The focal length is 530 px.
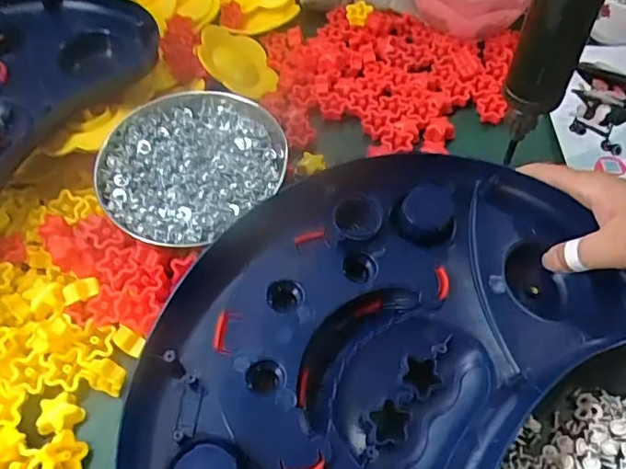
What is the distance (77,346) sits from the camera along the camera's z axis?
33.5cm

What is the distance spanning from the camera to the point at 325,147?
43.7 cm

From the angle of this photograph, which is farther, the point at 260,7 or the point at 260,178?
the point at 260,7

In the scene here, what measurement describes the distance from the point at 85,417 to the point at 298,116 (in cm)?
27.3

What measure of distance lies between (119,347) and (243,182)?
133 mm

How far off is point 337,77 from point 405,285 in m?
0.222

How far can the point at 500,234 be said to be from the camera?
1.177 ft

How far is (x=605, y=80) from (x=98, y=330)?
476mm

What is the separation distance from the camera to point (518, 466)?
1.001ft

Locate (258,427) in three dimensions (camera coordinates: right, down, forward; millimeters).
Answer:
(-29, 103, 284)

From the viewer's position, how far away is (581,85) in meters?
0.485

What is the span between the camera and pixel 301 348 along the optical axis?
304mm

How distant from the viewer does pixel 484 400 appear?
0.987 ft

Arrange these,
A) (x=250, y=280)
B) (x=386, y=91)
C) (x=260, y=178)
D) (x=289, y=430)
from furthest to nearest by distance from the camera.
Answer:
1. (x=386, y=91)
2. (x=260, y=178)
3. (x=250, y=280)
4. (x=289, y=430)

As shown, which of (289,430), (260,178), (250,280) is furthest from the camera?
(260,178)

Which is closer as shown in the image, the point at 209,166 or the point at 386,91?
the point at 209,166

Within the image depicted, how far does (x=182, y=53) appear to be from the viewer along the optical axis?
0.454 meters

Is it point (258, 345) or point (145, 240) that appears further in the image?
point (145, 240)

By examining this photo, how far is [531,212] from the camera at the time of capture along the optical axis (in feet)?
1.160

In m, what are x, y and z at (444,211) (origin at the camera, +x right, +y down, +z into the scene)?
(0.087, -0.016, 0.351)

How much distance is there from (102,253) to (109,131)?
0.095m

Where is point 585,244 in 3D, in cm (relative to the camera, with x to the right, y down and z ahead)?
(16.8, 0.6, 32.7)

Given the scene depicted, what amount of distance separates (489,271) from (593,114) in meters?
0.213
